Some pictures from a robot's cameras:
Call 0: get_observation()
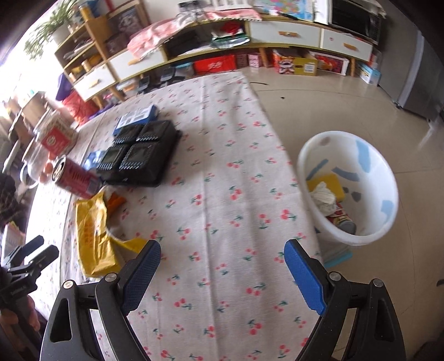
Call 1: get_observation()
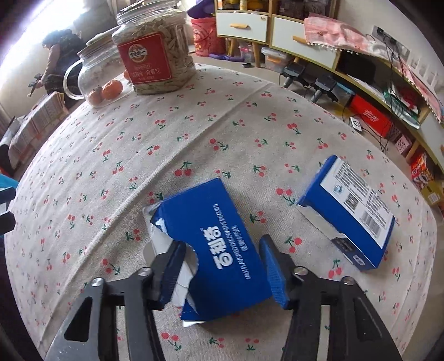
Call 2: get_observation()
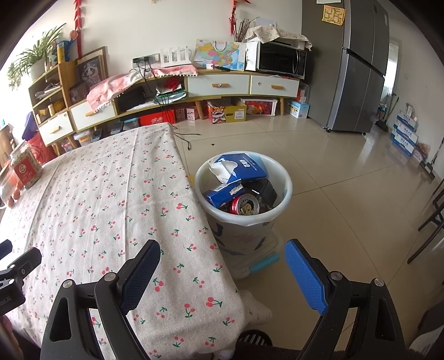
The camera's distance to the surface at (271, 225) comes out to 334 millimeters.
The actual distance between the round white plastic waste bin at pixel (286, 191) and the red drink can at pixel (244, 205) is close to 92 millimeters.
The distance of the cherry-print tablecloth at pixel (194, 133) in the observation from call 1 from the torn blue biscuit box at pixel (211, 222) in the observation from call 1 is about 86 millimeters.
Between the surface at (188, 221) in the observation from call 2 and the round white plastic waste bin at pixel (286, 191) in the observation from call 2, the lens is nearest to the surface at (188, 221) in the observation from call 2.
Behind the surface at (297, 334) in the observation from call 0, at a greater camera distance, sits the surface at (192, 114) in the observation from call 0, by 155 millimeters.
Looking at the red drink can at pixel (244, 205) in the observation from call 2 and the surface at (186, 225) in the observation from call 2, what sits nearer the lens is the surface at (186, 225) in the observation from call 2.
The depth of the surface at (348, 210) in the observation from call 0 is 324 millimeters.
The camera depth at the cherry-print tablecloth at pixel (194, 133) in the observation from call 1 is 147 millimeters.
